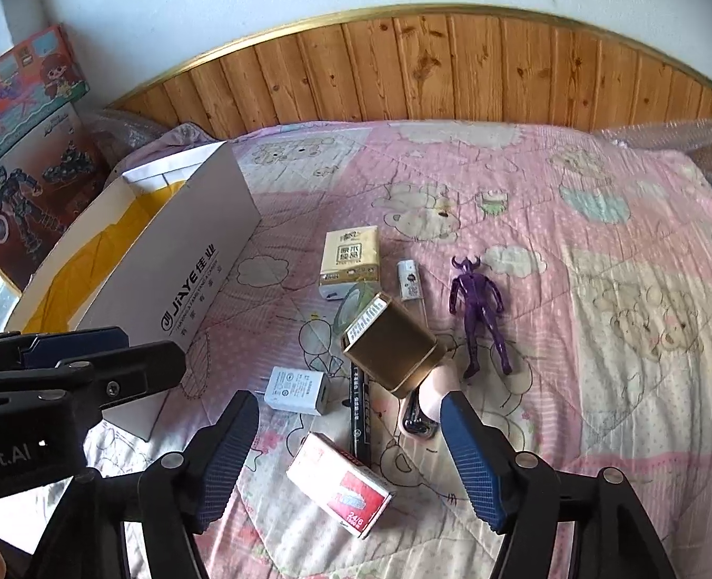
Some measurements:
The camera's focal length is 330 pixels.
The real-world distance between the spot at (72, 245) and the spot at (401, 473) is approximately forty-seven centimetres.
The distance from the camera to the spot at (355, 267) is twenty-eight centimetres.
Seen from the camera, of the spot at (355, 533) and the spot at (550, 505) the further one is the spot at (355, 533).
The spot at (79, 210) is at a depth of sixty-two centimetres.
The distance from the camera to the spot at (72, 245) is thirty-one centimetres.
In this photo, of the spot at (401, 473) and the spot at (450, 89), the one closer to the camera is the spot at (401, 473).
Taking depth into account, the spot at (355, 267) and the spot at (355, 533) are twenty-one centimetres apart.
